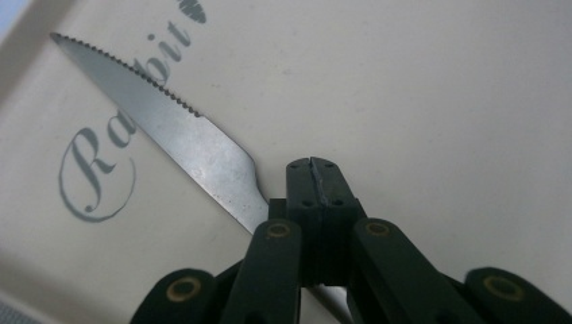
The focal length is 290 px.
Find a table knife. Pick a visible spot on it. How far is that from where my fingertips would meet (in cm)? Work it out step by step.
Where the fingertips would meet: at (310, 181), depth: about 11.4 cm
Table knife: at (182, 145), depth: about 11.5 cm
Forward = object depth - fingertip depth = 11.5 - 11.4 = 0.1 cm
Right of the fingertips: about -5.0 cm
Down from the fingertips: about -1.4 cm
Total distance = sqrt(forward^2 + right^2 + down^2) = sqrt(0.1^2 + (-5.0)^2 + (-1.4)^2) = 5.2 cm
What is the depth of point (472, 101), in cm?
12.2
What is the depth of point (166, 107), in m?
0.12
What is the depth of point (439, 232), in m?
0.11
